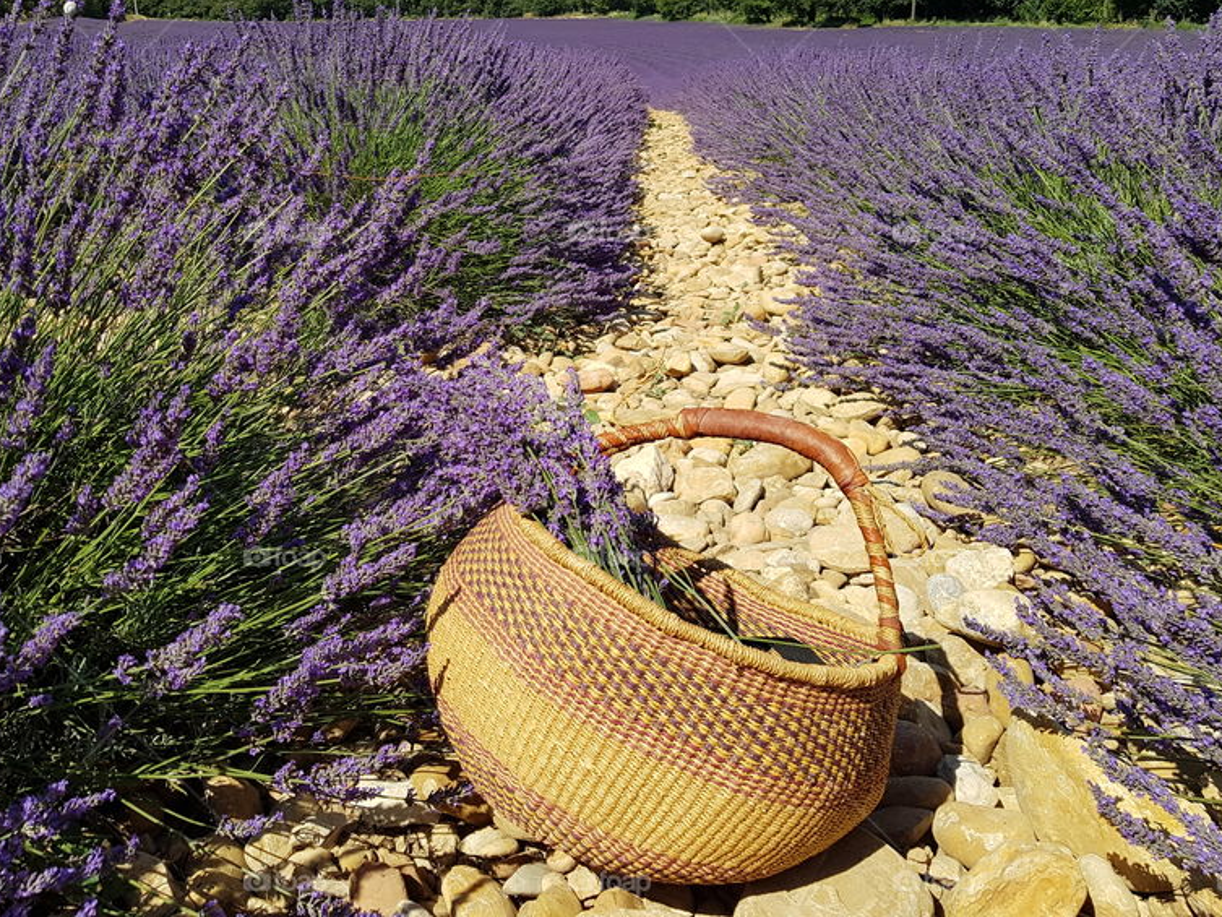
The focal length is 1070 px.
Operator: Looking at the wicker basket, how wide is it? Answer in m. Digits only.
Robot: 0.363
Operator: Which is further into the scene, the wicker basket or the lavender bush at 476,151?
Robot: lavender bush
Operator: how big is the woven basket rim lengthwise
Answer in m. Digits only.
Robot: 0.336
Operator: Is the large rock at 1075,807 or is the woven basket rim the farther one from the camera?
Robot: large rock
Operator: How distant is the wicker basket at 666,692 from the woven basket rim at 716,640? Answer in m. Digits only.
Robot: 0.056
